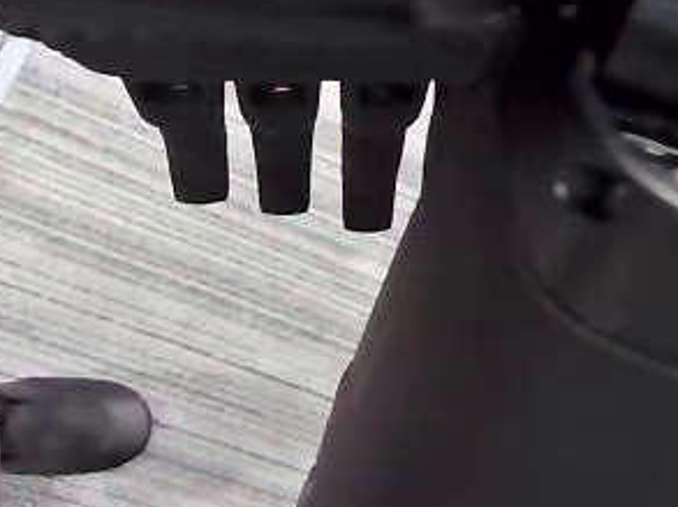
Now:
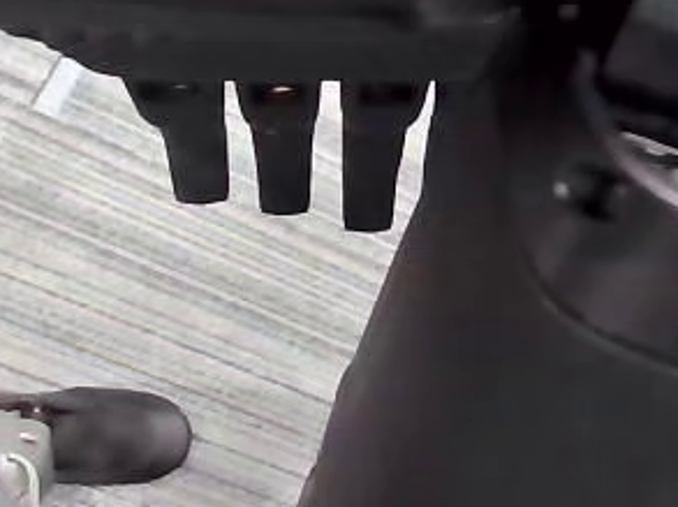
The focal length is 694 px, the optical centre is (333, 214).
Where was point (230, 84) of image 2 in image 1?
on the gripper
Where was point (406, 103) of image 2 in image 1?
on the gripper
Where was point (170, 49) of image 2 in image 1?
on the gripper
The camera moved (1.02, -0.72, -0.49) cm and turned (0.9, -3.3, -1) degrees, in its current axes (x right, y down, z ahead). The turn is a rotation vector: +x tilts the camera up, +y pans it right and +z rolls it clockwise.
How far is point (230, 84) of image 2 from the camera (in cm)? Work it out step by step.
Match in image 1: it moves with the camera, so can't triangulate
Estimated depth ≈ 7.2 cm
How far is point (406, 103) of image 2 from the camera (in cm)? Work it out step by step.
Match in image 1: it moves with the camera, so can't triangulate
Estimated depth ≈ 13.6 cm
